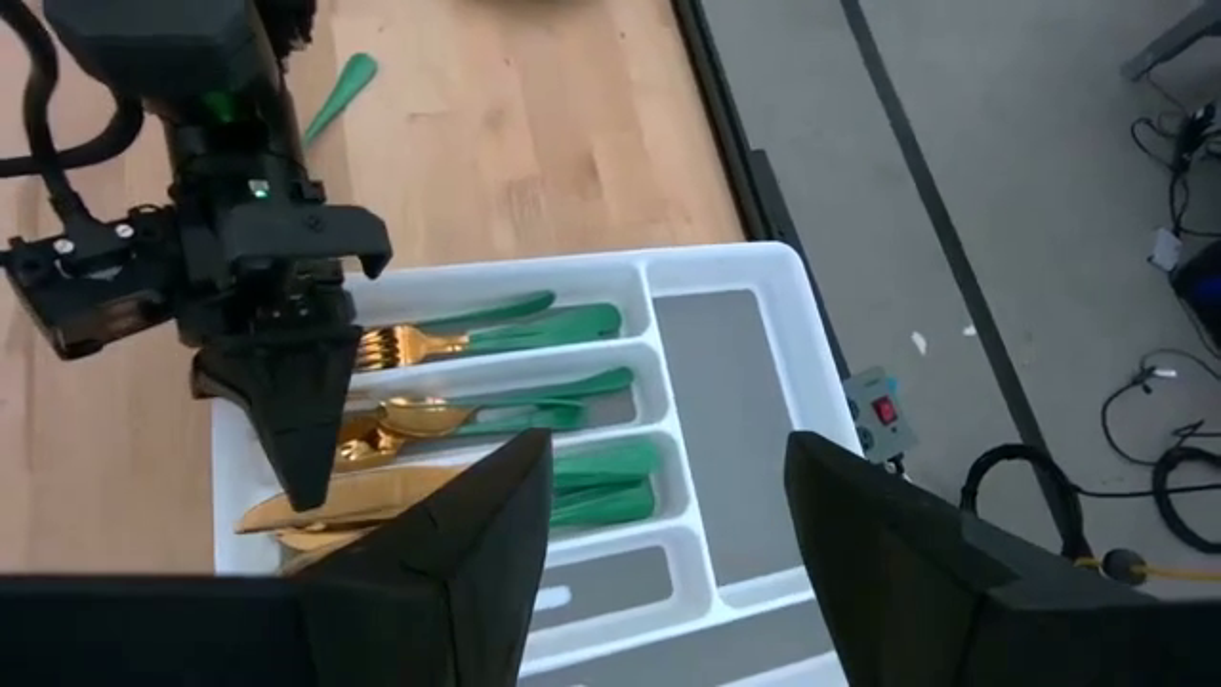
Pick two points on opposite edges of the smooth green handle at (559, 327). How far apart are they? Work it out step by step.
Real size ≈ 10.7 cm
Edge pixels: (470, 340), (621, 319)
Apparent size = √((621 - 470)² + (340 - 319)²) = 152 px
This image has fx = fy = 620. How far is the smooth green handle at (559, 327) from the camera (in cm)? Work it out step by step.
Distance from the camera = focal length × real size / apparent size = 620 × 10.7 / 152 = 43.6 cm
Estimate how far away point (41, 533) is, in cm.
33.6
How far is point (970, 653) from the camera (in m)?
0.061
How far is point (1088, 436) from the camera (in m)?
1.612
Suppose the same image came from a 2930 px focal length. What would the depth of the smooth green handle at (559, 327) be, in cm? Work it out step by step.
Distance from the camera = focal length × real size / apparent size = 2930 × 10.7 / 152 = 206.3 cm
